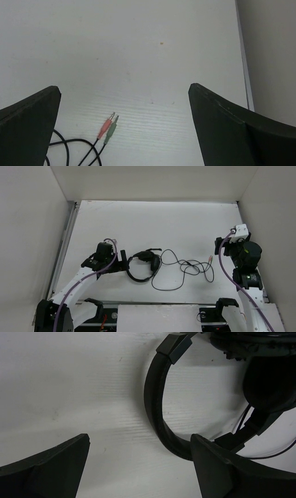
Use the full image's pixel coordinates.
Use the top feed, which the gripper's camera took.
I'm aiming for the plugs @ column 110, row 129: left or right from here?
left
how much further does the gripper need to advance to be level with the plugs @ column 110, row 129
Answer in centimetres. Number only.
6.3
